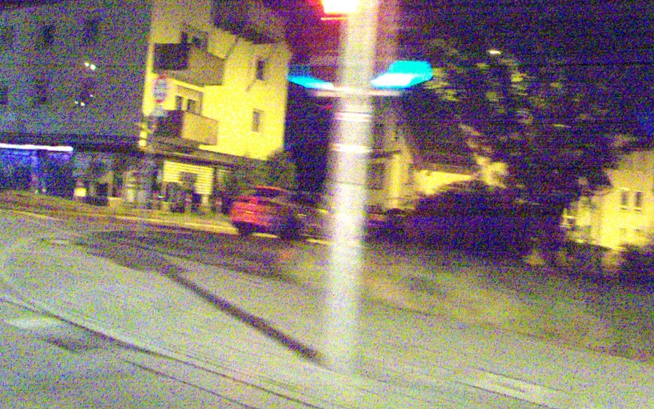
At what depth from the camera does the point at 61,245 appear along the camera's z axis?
952 cm

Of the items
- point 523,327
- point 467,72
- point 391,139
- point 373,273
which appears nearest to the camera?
point 523,327

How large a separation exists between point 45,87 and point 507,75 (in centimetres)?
2132

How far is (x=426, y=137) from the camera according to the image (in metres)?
37.4

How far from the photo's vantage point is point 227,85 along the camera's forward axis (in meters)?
29.4

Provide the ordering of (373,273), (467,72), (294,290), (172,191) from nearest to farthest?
(294,290) → (373,273) → (467,72) → (172,191)

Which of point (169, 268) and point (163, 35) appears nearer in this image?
point (169, 268)

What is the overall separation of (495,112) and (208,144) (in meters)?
13.2

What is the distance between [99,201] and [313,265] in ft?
63.4

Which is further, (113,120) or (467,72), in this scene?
(113,120)

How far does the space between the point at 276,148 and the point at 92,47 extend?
11.3m

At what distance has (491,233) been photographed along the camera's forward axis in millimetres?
16301

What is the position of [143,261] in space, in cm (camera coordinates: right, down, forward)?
(-280, 84, 910)

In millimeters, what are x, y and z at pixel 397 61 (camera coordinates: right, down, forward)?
(575, -1137, 5026)

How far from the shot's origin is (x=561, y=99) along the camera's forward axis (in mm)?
20496

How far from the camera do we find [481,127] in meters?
20.2

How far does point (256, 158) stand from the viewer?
26.9 m

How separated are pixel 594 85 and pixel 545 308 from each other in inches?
525

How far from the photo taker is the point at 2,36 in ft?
97.4

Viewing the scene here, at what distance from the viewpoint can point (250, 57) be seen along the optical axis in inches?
1215

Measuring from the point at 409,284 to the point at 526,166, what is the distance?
469 inches

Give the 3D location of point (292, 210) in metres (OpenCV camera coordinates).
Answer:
(-1.03, 0.17, 17.76)
